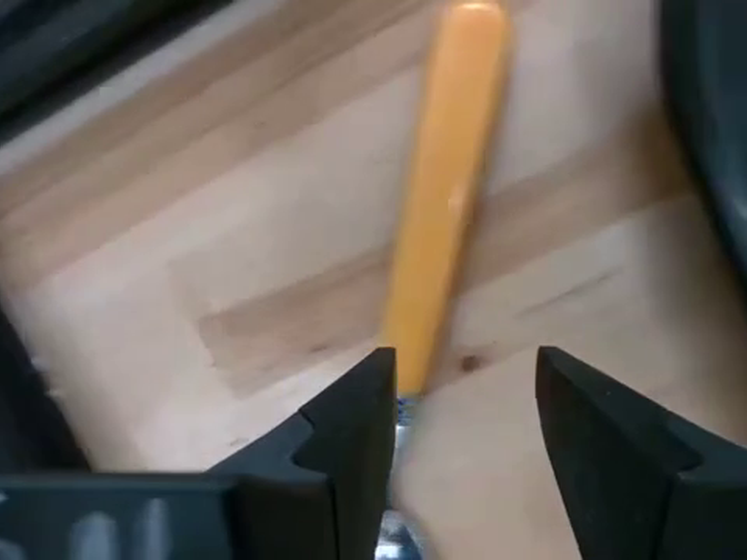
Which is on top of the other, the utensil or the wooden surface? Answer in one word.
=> Utensil
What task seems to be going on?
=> The gripper seems to be reaching to pick up the orange-handled spoon.
What distance lies between the orange-handled spoon at x=442, y=187 and the tips of the gripper? Report lengths in metres. No need to be exact.
=> About 0.05 meters.
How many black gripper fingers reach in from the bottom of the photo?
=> Two
